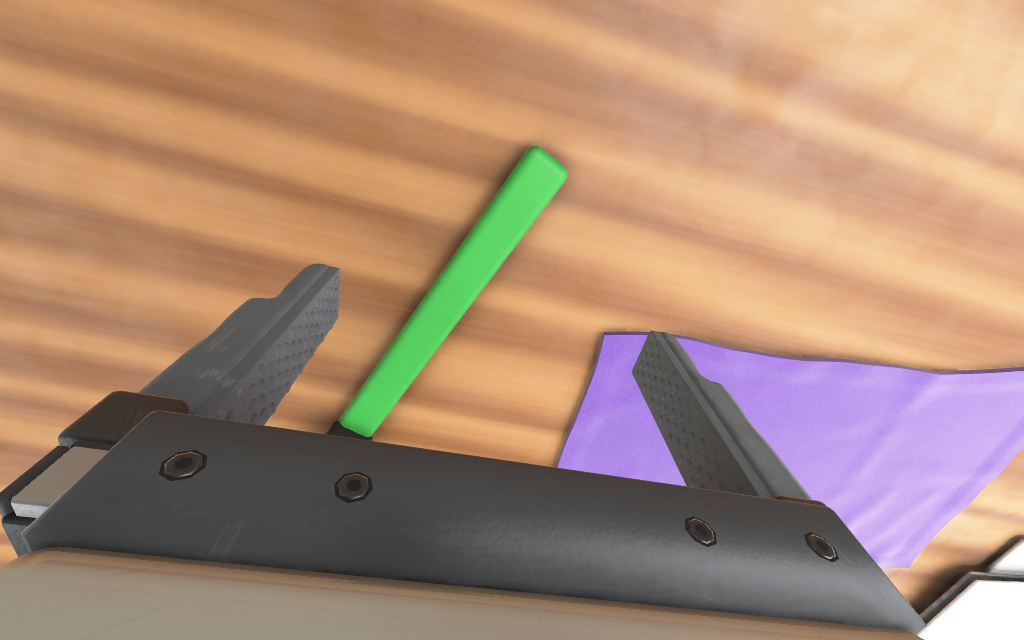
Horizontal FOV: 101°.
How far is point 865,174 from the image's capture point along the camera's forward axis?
0.230m

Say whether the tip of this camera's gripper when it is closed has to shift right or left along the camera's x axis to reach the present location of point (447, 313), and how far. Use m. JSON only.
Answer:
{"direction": "left", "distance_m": 0.033}

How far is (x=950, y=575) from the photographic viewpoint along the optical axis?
1.390ft

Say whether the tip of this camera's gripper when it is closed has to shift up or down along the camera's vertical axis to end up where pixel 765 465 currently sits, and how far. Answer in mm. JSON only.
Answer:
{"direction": "down", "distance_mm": 33}

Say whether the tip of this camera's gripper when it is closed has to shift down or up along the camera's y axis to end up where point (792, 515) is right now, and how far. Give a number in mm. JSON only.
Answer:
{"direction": "down", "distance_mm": 31}

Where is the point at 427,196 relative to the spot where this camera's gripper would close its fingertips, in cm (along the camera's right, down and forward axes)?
(-4.1, -6.8, 7.5)

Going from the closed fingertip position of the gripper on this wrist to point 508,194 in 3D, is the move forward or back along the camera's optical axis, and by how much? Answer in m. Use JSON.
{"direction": "forward", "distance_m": 0.064}

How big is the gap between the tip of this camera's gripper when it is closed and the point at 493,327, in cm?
11.6

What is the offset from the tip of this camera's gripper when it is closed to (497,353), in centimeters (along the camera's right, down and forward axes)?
(-0.4, 2.1, 12.5)

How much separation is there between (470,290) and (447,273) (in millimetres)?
16

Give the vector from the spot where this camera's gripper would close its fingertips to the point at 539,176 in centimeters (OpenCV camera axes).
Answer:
(1.9, -7.4, 6.1)

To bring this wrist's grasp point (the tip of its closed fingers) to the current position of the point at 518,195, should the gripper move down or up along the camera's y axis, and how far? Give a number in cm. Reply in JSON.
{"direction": "up", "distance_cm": 6.6}

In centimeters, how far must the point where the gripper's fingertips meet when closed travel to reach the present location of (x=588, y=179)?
11.6

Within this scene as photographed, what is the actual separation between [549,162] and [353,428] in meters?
0.214

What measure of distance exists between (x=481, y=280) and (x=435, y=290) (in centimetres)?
2.7

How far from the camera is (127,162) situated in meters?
0.214

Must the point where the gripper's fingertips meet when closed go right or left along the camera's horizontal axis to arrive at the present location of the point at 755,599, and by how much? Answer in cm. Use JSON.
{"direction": "right", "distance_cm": 3.7}

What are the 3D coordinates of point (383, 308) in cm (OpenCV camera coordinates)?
(-7.9, -0.7, 25.9)

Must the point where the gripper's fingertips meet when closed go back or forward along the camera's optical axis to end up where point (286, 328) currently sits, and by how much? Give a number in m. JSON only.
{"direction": "back", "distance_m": 0.049}

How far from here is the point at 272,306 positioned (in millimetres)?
109
